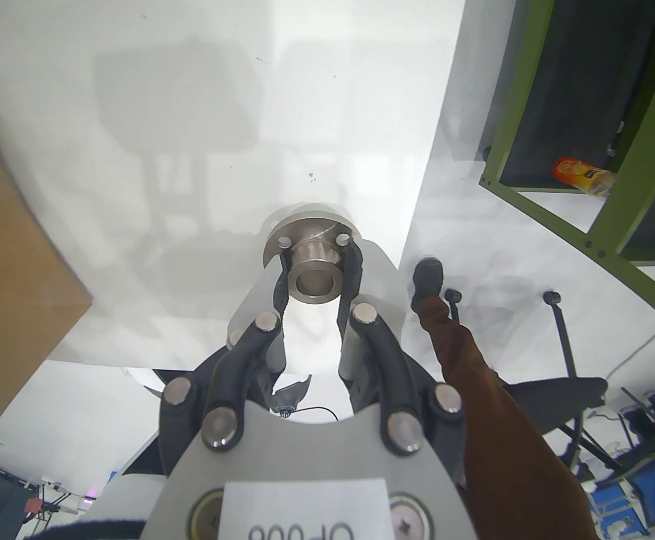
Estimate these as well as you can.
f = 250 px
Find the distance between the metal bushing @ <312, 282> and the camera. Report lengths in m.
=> The distance from the camera to the metal bushing @ <312, 282> is 0.132 m.
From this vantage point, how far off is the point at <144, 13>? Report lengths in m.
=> The camera is separated from the point at <144, 13> by 0.085 m.
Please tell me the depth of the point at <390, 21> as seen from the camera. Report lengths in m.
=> The point at <390, 21> has a depth from the camera of 0.087 m.
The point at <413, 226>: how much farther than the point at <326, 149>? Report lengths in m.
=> With the point at <326, 149> set to zero depth, the point at <413, 226> sits at 0.708 m.
